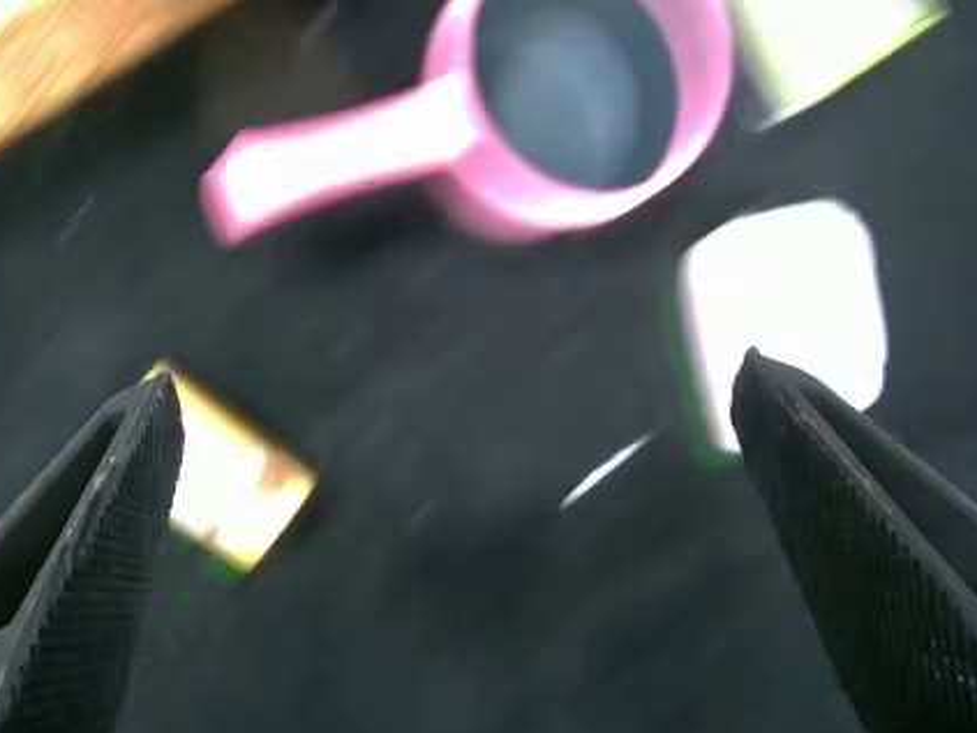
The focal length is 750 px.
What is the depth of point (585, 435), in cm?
28.7
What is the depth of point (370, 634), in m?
0.27
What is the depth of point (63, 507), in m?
0.09
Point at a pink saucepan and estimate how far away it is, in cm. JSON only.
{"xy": [557, 116], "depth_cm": 27.6}
